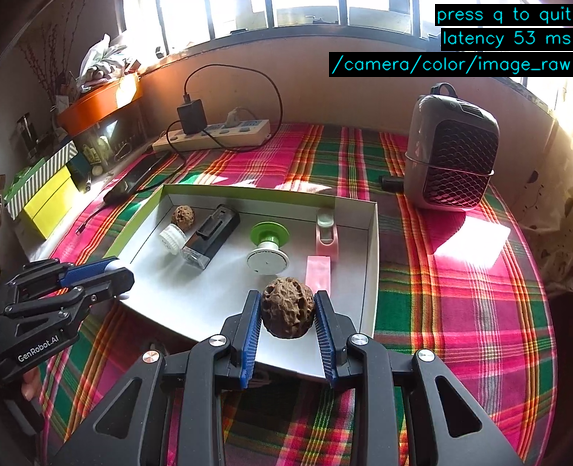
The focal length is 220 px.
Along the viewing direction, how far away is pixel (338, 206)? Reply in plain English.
Its depth is about 19.8 centimetres.

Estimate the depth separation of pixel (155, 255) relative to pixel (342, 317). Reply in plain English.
11.7 centimetres more distance.

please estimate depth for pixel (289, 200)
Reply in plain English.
Maybe 21.1 centimetres.

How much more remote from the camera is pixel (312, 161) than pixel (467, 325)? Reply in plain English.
Just about 18.5 centimetres.

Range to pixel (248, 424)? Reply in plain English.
I'd say 10.5 centimetres.

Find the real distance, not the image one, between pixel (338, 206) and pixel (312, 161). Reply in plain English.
Just about 14.4 centimetres.

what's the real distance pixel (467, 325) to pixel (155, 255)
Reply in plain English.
About 30.9 centimetres apart.

